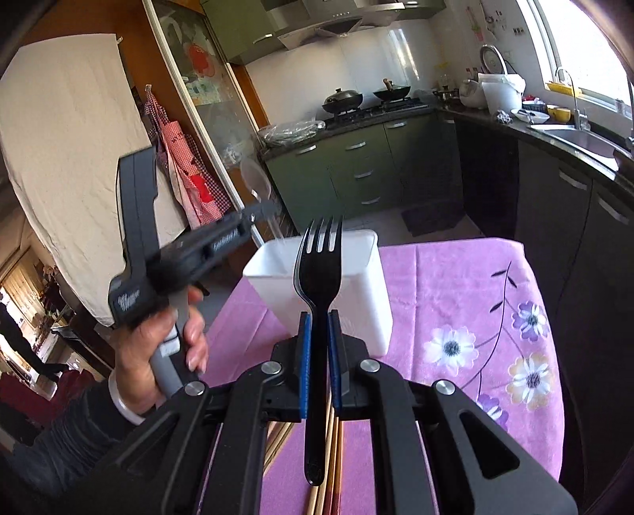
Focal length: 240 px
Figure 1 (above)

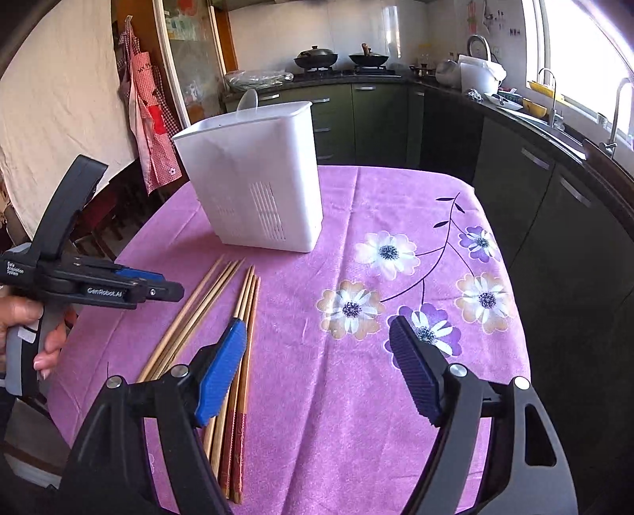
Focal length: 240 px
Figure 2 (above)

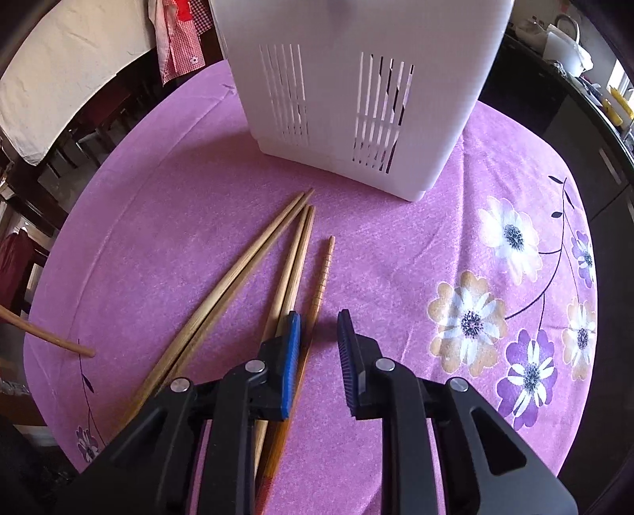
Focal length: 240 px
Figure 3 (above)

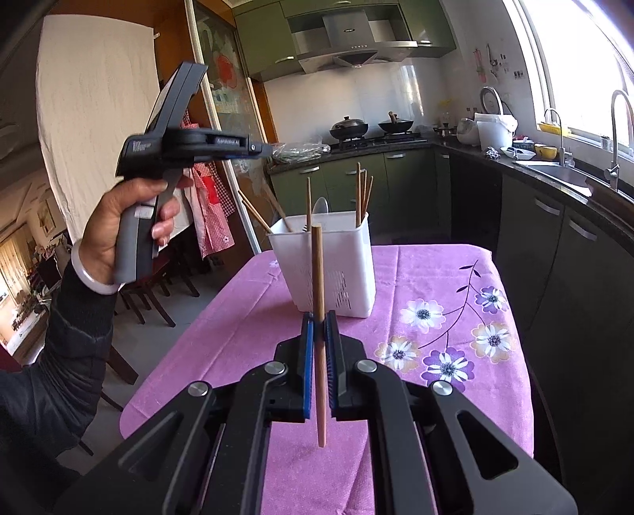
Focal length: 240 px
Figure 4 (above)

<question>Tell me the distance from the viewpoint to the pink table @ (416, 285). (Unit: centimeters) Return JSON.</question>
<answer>{"estimate_cm": 40.8}</answer>
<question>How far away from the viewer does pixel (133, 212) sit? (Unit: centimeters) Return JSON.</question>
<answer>{"estimate_cm": 17.3}</answer>
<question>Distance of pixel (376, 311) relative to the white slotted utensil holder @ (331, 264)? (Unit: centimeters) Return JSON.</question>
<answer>{"estimate_cm": 12.0}</answer>
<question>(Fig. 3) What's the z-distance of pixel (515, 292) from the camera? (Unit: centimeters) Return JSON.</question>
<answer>{"estimate_cm": 12.7}</answer>
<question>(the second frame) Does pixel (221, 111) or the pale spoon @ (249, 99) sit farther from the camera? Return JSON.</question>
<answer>{"estimate": "pixel (221, 111)"}</answer>
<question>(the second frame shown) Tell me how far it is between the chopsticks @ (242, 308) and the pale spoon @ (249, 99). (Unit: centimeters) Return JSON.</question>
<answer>{"estimate_cm": 22.2}</answer>
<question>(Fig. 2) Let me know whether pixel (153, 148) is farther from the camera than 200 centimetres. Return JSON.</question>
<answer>{"estimate": false}</answer>
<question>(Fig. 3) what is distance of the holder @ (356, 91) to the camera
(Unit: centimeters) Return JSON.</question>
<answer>{"estimate_cm": 9.6}</answer>
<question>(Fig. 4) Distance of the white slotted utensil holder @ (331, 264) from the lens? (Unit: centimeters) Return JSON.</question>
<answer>{"estimate_cm": 33.5}</answer>
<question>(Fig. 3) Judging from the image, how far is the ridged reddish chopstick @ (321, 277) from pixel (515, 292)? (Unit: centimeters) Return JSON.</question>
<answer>{"estimate_cm": 13.8}</answer>
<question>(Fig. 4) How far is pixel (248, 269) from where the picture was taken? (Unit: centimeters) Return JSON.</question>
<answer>{"estimate_cm": 61.1}</answer>
